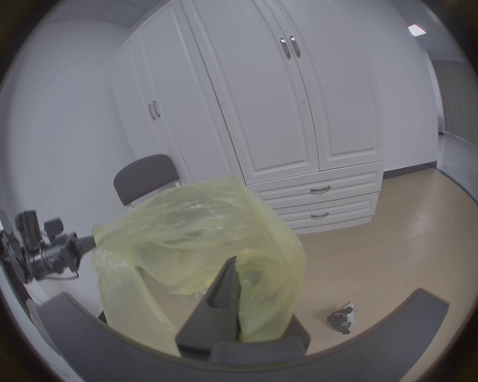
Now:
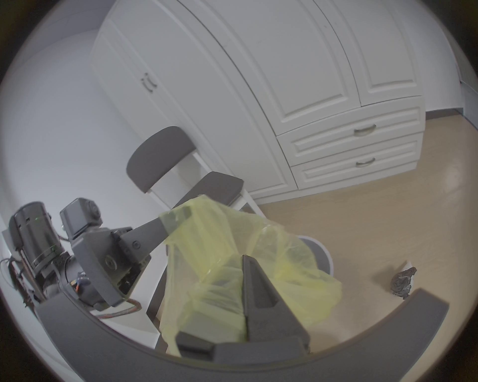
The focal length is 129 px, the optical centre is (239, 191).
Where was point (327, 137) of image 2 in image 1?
[287, 192]
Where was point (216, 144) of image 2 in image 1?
[196, 180]
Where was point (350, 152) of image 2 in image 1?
[306, 206]
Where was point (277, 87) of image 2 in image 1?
[253, 147]
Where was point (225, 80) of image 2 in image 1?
[215, 132]
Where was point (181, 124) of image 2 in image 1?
[171, 155]
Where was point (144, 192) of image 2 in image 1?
[124, 204]
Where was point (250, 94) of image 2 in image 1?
[232, 148]
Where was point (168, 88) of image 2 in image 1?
[169, 121]
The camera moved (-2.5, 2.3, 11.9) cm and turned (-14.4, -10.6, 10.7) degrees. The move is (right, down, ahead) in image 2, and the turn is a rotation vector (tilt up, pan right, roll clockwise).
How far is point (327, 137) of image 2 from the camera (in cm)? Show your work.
In image 1: (287, 192)
Lens distortion: too large to triangulate
Depth ≈ 47.7 cm
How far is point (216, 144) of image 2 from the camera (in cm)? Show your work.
In image 1: (196, 180)
Lens distortion: small
With the camera's turn undone = (196, 180) rotated by (14.4, 10.6, -10.7) degrees = (216, 153)
Disparity in y = 153 − 144 = 9 px, too small to triangulate
Depth ≈ 67.1 cm
